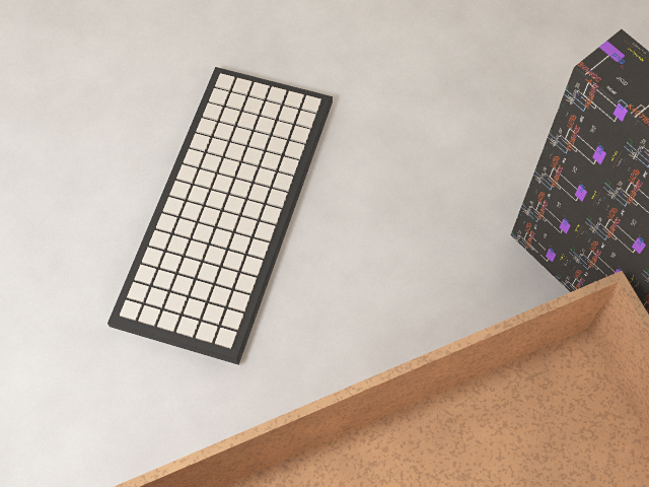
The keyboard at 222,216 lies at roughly 96.8cm from the camera.
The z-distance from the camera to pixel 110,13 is 109.2cm.
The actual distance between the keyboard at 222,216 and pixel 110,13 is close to 29.3cm.
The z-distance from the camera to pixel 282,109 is 101.9cm.
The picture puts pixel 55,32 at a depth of 108.2cm.
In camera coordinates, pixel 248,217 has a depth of 97.1cm.
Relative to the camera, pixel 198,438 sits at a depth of 89.4cm.
